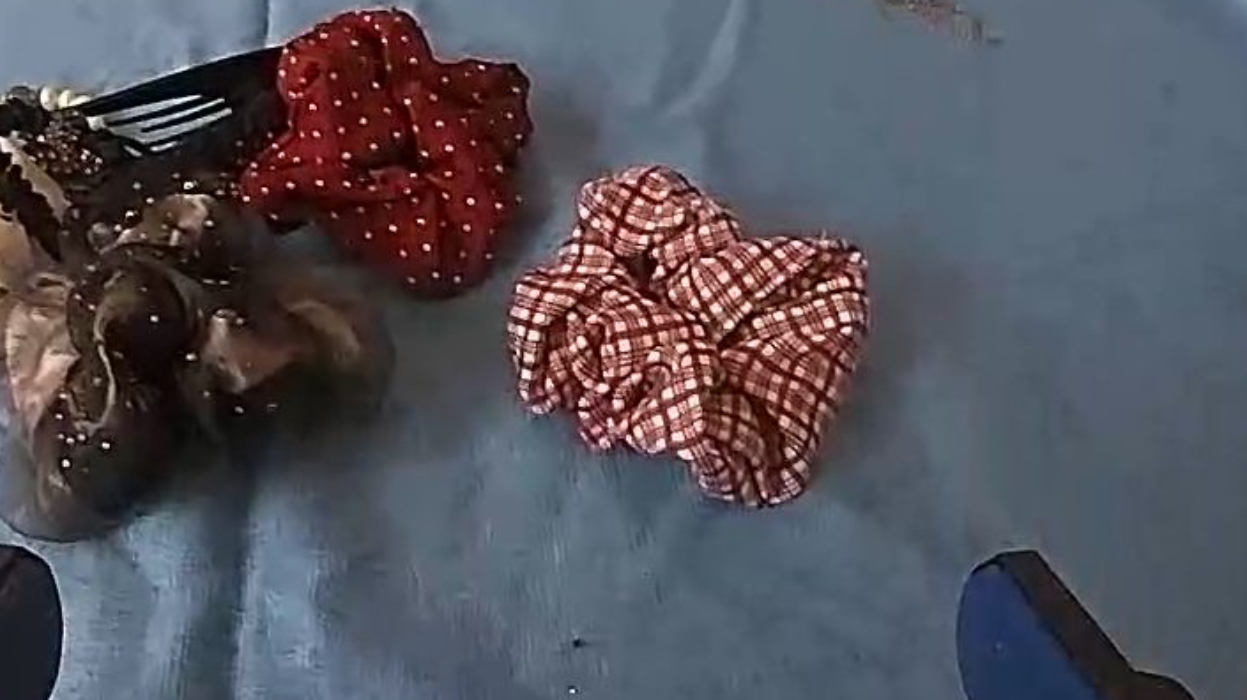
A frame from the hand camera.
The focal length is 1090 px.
Hey, how wide's the red-checked scrunchie @ column 690, row 340? About 0.081 m
Find the depth of the red-checked scrunchie @ column 690, row 340. About 0.233 m
